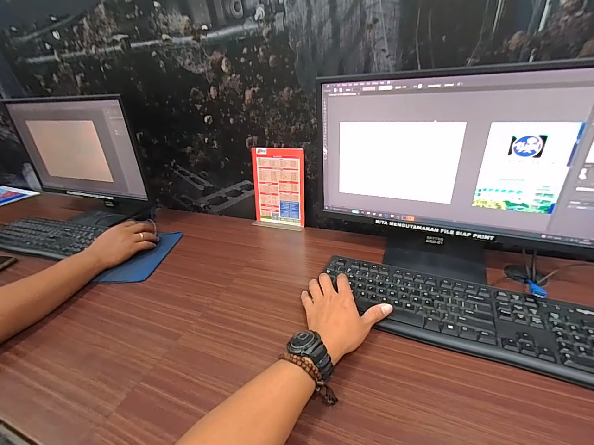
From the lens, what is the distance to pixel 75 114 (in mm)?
773

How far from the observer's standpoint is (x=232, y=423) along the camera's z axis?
0.276m

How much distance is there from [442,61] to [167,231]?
77.2 centimetres

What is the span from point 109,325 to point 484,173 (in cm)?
70.9

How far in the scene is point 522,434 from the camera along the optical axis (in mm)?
308

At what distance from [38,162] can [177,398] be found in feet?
3.240

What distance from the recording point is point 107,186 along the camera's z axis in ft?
2.815

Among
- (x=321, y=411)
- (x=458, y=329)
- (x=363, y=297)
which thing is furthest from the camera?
(x=363, y=297)

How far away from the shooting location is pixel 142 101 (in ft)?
2.737

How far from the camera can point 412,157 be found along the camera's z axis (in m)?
0.532

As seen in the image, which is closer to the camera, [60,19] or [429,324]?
[429,324]

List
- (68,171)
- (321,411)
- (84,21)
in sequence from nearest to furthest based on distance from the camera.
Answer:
(321,411), (84,21), (68,171)

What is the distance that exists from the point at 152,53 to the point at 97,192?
0.462 metres

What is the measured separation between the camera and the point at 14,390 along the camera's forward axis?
0.395m

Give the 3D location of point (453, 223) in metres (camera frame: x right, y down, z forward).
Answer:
(0.300, 0.002, 0.535)

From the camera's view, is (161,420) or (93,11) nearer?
(161,420)

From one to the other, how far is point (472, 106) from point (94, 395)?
70.2cm

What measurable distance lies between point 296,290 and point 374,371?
209 millimetres

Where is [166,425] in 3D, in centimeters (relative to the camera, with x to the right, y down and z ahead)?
(-16.3, 25.2, 34.8)

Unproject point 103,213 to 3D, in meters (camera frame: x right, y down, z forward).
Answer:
(-0.643, -0.032, 0.932)

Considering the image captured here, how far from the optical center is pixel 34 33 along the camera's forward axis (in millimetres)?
885

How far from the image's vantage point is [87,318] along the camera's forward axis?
51.9 centimetres

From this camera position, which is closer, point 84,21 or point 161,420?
point 161,420
